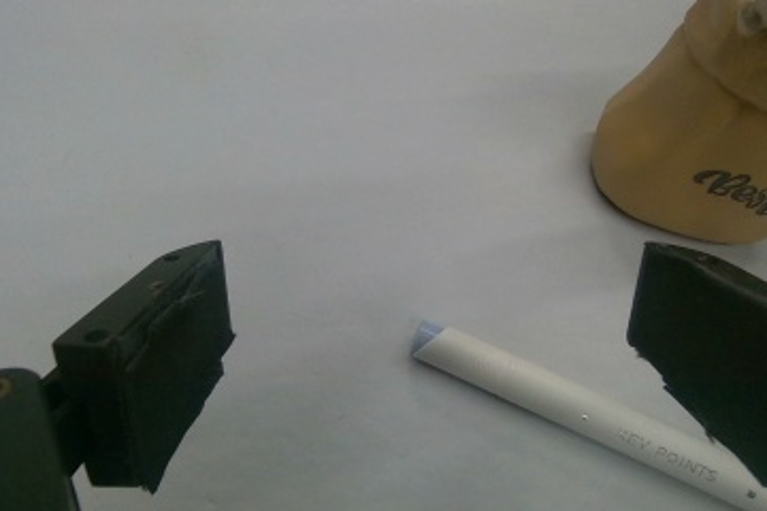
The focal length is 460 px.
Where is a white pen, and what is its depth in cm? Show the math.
Location: (506, 375)
Endpoints: (611, 449), (629, 410)
Size in the image = √((629 − 611)² + (449 − 410)²) = 43 px
Real size ≈ 1.2 cm
Distance = focal length × real size / size in the image = 460 × 1.2 / 43 = 12.8 cm
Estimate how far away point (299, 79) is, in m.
0.209
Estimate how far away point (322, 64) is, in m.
0.219
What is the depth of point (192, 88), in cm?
19.5
